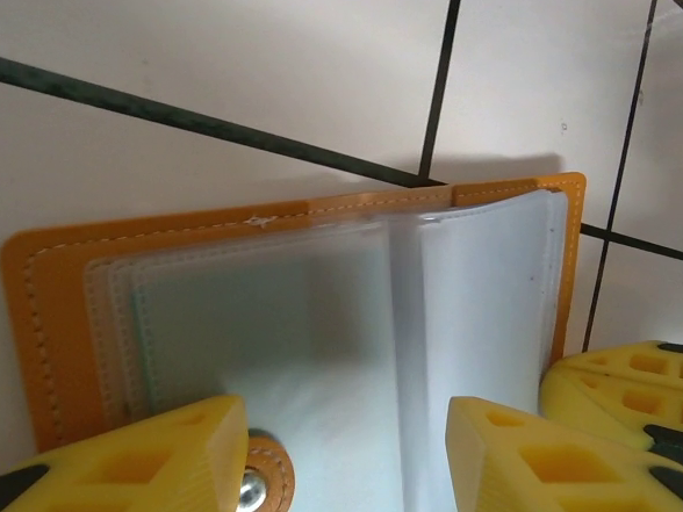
point (199, 461) range from camera (cm):
6.9
point (141, 109) range from camera (cm):
8.7
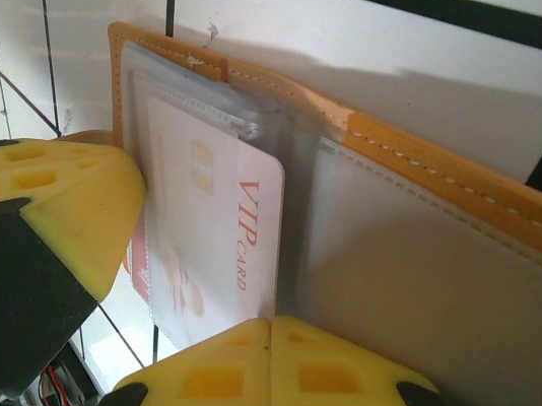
point (260, 338) range from camera (cm):
7.9
point (434, 60) range from camera (cm):
6.5
